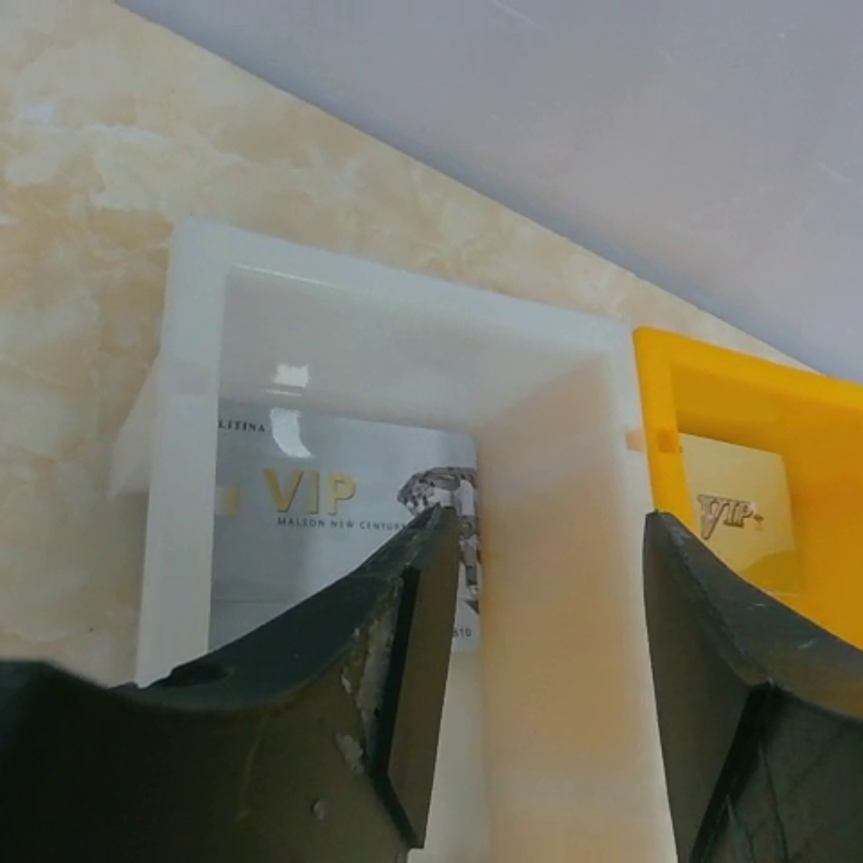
How far sideways must you move the gripper to be aligned with the white bin at pixel <301, 328>?
(1) left by 58 mm
(2) right by 58 mm
-> 1
Left of the end effector or right of it, where's the orange bin at pixel <772, 468>?
(1) left
(2) right
-> 2
